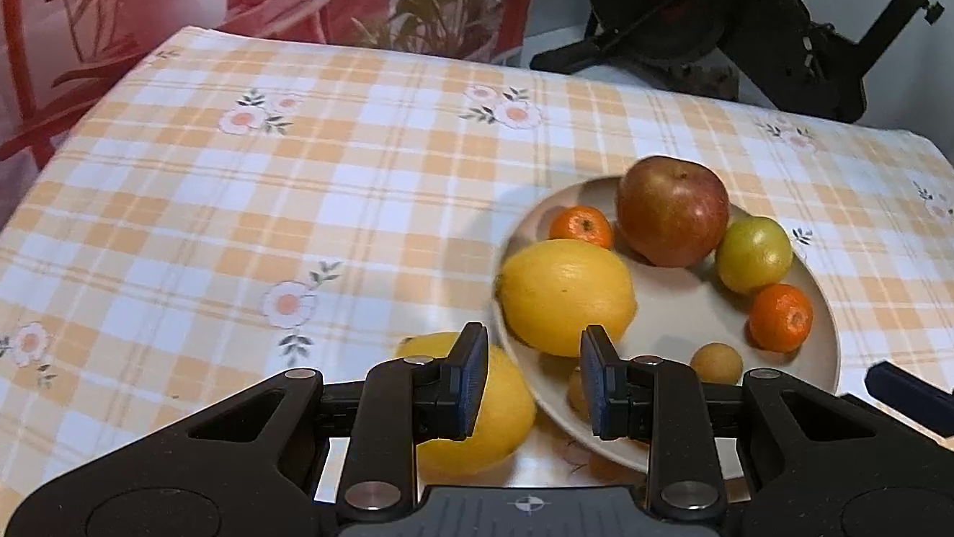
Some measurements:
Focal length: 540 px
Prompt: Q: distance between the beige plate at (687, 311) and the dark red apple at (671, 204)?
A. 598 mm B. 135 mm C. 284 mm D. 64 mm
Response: D.

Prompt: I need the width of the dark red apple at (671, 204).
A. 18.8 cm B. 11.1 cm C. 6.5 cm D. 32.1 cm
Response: C.

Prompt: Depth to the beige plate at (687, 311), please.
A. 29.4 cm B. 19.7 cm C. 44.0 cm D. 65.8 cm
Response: A.

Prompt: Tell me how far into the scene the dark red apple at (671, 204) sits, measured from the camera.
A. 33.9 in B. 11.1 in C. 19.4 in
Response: B.

